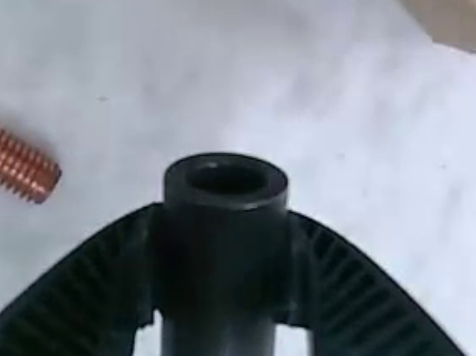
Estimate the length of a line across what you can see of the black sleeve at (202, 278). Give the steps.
True size ≈ 2.1 cm
Endpoints: (153, 278), (290, 278)
Size in pixels = 290 - 153 = 137 px
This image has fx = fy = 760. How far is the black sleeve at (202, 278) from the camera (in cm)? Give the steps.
Distance from the camera = focal length × true size / size in pixels = 760 × 2.1 / 137 = 11.6 cm
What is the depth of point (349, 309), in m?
0.10
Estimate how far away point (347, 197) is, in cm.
15.6
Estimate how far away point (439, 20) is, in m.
0.13
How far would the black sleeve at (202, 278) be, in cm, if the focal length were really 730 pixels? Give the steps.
Distance from the camera = focal length × true size / size in pixels = 730 × 2.1 / 137 = 11.2 cm
